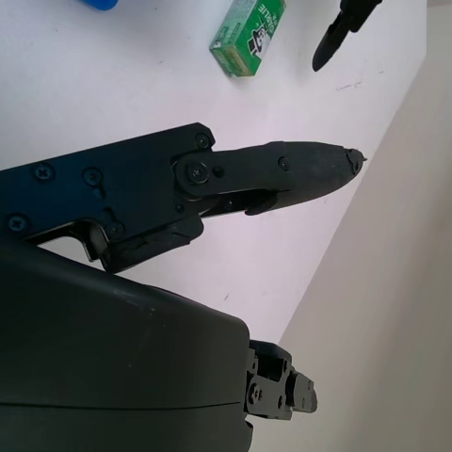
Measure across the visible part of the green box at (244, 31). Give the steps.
Actual size ≈ 4.0 cm
Endpoints: (223, 21), (269, 44)
Size in pixels = √((269 − 223)² + (44 − 21)²) = 51 px
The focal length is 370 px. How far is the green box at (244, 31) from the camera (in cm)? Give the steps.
Distance = focal length × actual size / size in pixels = 370 × 4.0 / 51 = 29.0 cm
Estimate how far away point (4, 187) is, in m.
0.066
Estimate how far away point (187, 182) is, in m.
0.084
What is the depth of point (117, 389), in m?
0.063
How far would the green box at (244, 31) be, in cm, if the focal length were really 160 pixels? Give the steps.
Distance = focal length × actual size / size in pixels = 160 × 4.0 / 51 = 12.5 cm
